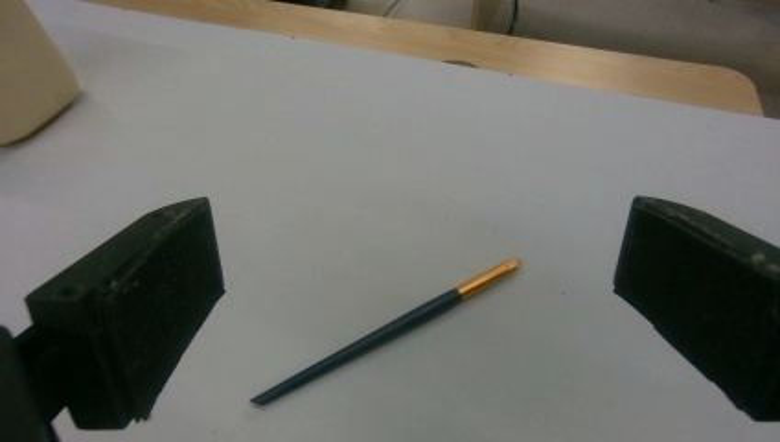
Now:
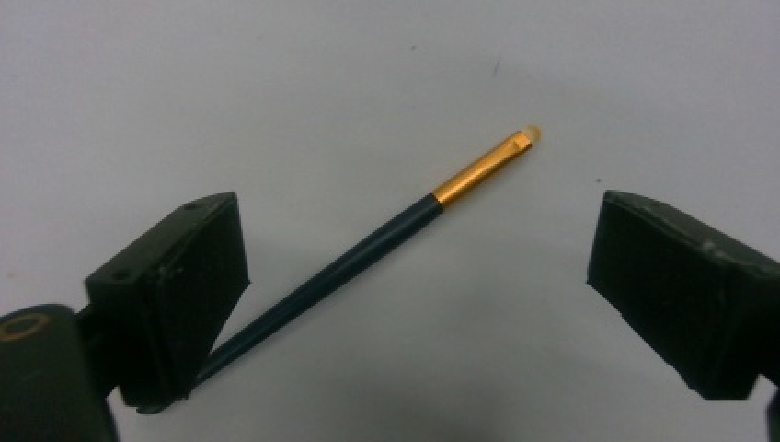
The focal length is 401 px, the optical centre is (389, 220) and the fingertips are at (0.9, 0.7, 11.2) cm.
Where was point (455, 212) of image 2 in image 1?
[470, 302]
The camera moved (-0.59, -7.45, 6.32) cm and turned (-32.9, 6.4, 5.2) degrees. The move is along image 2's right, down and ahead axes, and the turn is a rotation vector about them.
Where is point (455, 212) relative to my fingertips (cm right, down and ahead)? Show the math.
Same point in image 1: (470, 302)
Lens distortion: small
Corrected for the turn = (470, 302) rotated by (32.9, -6.4, -5.2) degrees = (423, 58)
Parallax in y = 58 - 212 = -154 px
Pixels from centre = 58 - 220 = -162 px
Depth = (focal length * move down - pixels from centre * move ahead) / parallax = (401 * (-7.45) - (-162) * 6.32) / (-154) = (-2987.45 - (-1023.84)) / (-154) = -1963.61 / (-154) = 12.8 cm
Right of the camera = (x - centre x) * depth / focal length = (455 - 389) * 12.8 / 401 = 2.1 cm
Down from the camera = (y - centre y) * depth / focal length = (212 - 220) * 12.8 / 401 = -0.3 cm
Offset = (right, down, depth) - fingertips = (2.1, -0.3, 12.8) - (0.9, 0.7, 11.2) = (1.2, -1.0, 1.6) cm
Is that point where the fingertips would close? no
